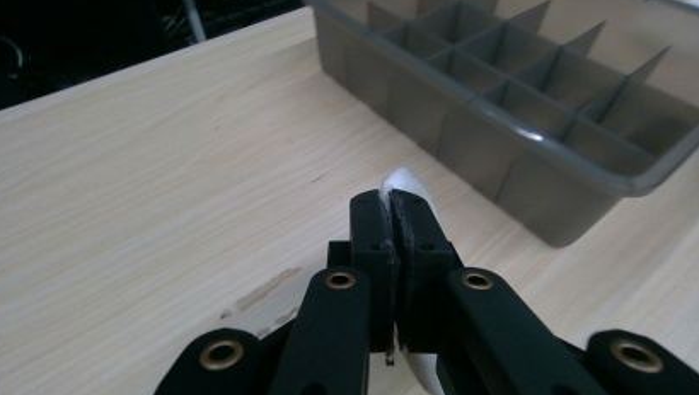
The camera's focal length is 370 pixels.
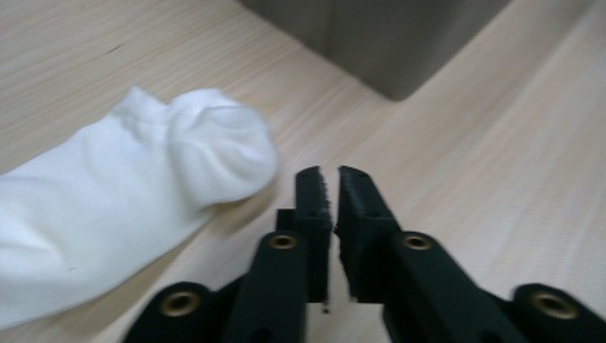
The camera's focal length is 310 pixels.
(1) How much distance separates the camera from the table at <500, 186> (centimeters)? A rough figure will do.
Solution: 16
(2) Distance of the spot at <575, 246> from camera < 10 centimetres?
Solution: no
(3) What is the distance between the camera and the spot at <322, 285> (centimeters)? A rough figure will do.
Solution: 8
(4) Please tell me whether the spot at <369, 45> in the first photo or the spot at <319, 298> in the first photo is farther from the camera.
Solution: spot at <369, 45> in the first photo
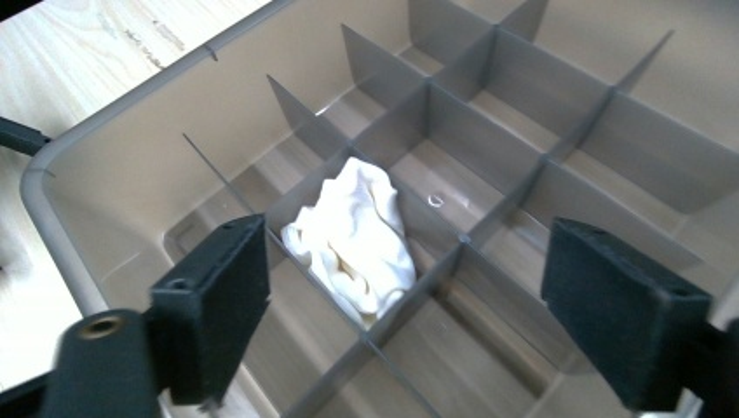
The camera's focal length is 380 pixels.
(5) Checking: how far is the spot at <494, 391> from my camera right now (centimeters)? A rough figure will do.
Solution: 18
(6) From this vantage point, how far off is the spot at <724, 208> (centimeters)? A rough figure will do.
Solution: 19
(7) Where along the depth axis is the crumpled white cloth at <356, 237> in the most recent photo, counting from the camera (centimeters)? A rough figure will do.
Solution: 19
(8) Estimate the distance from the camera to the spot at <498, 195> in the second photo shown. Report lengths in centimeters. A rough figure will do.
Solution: 16
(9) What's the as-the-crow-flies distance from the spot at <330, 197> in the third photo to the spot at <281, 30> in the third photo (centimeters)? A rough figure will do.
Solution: 10
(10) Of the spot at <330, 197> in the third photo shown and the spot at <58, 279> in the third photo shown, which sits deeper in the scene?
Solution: spot at <58, 279> in the third photo shown
